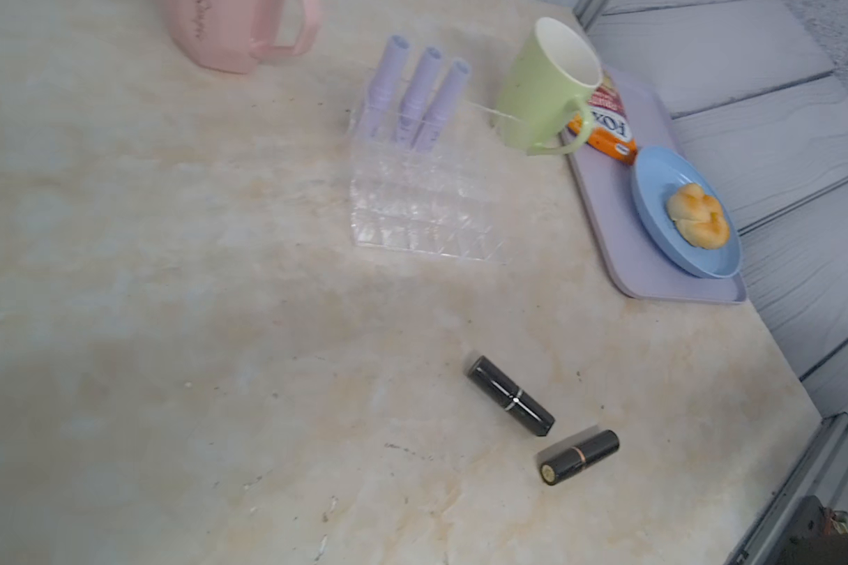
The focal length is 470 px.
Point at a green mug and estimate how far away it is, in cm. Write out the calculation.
Pixel: (554, 77)
Edge pixels: (509, 73), (588, 107)
Size in pixels = √((588 − 509)² + (107 − 73)²) = 86 px
Physical size ≈ 8.4 cm
Distance from the camera = focal length × physical size ÷ size in pixels = 470 × 8.4 ÷ 86 = 45.9 cm
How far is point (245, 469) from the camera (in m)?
0.26
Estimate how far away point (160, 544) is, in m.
0.23
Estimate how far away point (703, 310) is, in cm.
59.4
